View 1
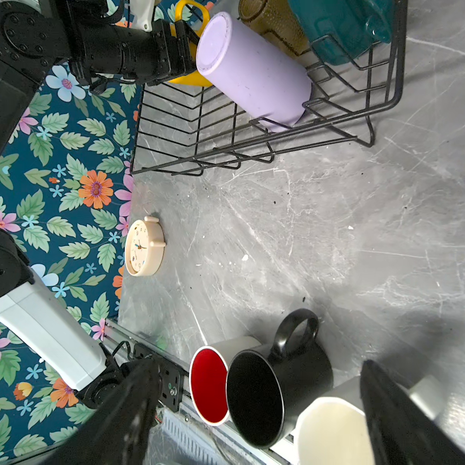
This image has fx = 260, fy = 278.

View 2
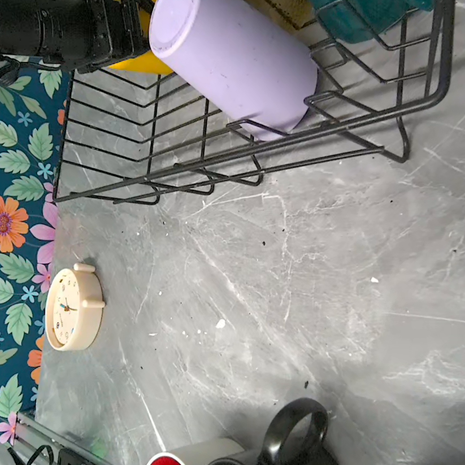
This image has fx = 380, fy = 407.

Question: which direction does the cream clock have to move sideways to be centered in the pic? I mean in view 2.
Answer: Right.

